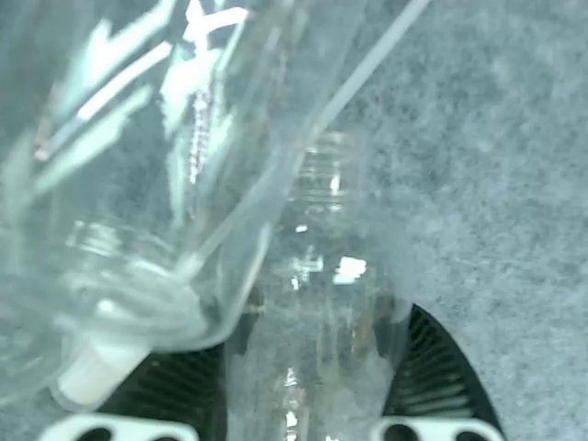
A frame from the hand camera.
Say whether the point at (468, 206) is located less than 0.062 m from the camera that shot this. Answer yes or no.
No
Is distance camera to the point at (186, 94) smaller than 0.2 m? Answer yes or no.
Yes
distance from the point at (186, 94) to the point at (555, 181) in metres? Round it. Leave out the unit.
0.10
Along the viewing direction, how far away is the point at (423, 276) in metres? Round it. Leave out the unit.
0.12
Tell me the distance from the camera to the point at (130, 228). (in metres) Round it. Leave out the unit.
0.12
